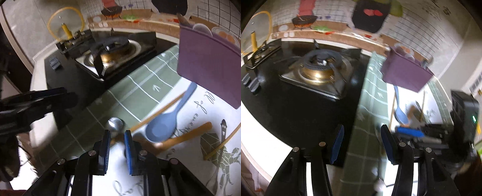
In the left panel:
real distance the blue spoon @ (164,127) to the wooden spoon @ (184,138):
1.4 inches
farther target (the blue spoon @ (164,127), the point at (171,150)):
the blue spoon @ (164,127)
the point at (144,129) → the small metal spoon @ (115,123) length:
1.7 inches
